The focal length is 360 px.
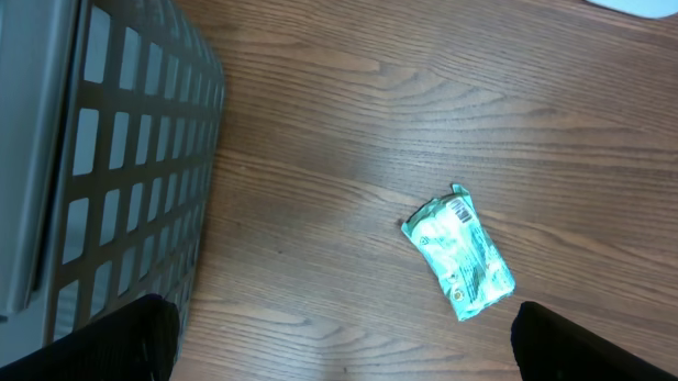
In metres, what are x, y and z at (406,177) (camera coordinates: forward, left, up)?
(0.373, -0.070, 0.014)

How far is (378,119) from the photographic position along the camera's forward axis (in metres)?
0.366

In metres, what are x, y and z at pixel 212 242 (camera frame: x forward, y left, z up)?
(0.387, 0.137, -0.056)

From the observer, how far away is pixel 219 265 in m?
0.391

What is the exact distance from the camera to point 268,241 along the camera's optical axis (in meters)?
0.386

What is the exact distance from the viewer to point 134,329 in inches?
3.20

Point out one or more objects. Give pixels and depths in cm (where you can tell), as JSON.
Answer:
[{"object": "teal foil packet", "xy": [459, 256], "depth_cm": 35.8}, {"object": "grey mesh basket", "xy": [120, 157]}]

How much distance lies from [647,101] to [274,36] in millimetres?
385

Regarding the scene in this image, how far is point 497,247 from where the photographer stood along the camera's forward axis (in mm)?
382

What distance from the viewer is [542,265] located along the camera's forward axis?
1.257ft

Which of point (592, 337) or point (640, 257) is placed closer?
point (592, 337)

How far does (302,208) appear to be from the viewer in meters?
0.380

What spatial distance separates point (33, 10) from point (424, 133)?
32.2 cm

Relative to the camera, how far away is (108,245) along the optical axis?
0.167m

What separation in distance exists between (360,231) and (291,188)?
0.086 meters

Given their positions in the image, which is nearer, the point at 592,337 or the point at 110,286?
the point at 592,337

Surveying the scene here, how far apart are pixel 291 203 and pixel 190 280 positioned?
127 mm

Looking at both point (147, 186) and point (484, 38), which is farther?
point (484, 38)
